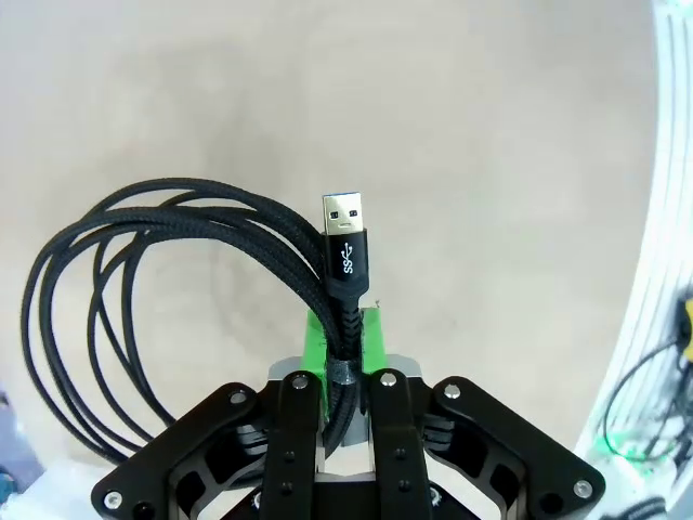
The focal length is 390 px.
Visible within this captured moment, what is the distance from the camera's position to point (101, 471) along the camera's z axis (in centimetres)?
31.8

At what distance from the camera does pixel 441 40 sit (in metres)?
0.193

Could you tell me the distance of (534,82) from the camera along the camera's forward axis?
19.8 cm

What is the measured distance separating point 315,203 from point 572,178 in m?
0.163

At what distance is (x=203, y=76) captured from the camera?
202mm

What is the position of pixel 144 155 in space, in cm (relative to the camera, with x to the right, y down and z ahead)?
(-12.7, -7.0, 21.9)

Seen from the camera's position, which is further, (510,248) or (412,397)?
(510,248)

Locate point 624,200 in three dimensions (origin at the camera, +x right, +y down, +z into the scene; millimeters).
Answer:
(191, -45, 220)

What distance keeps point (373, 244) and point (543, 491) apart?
0.180 meters

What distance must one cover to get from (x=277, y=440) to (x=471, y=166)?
187 mm

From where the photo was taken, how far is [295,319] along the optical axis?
0.833 feet

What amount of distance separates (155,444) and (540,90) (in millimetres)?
252

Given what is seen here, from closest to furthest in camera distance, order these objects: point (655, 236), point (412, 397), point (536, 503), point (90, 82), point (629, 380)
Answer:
point (536, 503) → point (412, 397) → point (90, 82) → point (655, 236) → point (629, 380)

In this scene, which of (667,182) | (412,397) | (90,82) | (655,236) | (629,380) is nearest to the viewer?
(412,397)

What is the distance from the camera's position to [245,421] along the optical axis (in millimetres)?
97

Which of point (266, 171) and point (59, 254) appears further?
point (266, 171)

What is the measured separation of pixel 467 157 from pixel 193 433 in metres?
0.198

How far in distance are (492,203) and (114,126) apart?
0.244 metres

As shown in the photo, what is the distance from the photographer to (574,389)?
271 millimetres

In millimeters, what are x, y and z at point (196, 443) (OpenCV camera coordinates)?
(-37, 44, 86)

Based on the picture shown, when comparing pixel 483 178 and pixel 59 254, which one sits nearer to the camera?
pixel 59 254

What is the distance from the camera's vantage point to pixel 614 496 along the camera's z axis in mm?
414

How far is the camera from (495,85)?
0.200 meters
